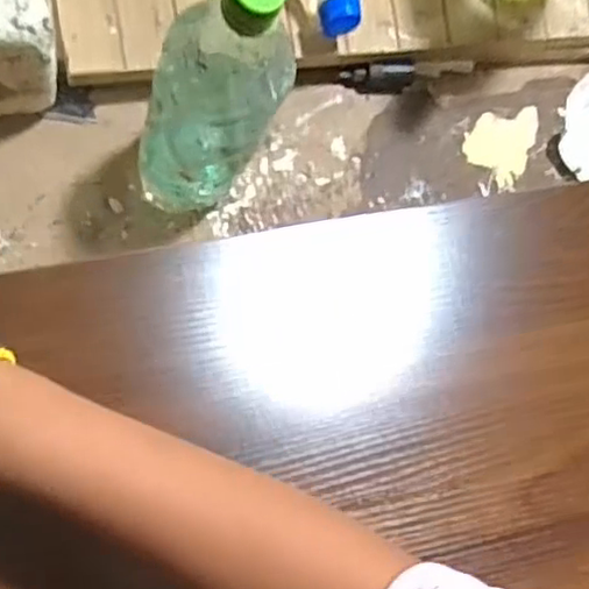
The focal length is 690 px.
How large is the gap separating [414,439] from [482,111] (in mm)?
356

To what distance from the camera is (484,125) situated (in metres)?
0.690

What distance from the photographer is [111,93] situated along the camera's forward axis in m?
0.578

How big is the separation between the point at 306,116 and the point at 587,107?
0.880 feet

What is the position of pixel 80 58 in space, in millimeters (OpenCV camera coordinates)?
(-163, -168, 543)

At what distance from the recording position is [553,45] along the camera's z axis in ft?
2.287

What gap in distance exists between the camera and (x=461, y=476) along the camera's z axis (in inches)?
17.49

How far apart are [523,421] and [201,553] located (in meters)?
0.263

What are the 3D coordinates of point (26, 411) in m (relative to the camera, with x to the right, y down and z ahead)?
(-0.119, 0.051, 0.286)

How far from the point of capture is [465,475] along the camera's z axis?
44.6 cm

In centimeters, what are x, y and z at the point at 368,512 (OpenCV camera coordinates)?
(4.4, 13.5, 41.6)

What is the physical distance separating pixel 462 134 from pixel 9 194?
0.390m

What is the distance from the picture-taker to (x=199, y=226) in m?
0.571

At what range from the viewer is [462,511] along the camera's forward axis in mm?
438

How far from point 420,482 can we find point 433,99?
1.219 feet

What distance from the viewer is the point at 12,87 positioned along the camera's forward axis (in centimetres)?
50.3

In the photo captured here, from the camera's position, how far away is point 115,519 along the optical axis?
0.937 ft
